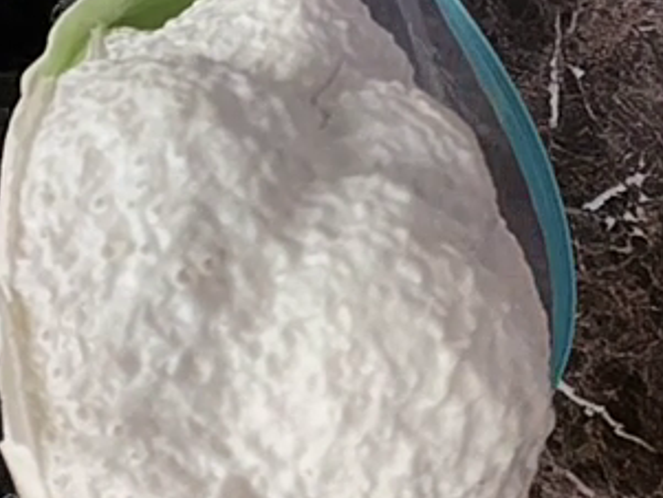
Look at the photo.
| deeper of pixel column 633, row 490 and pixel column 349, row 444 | pixel column 633, row 490 |
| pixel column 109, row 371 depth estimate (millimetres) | 63 |
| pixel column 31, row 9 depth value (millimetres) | 182 |
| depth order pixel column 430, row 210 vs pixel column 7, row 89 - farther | pixel column 7, row 89 |
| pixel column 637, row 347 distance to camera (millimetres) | 351 |
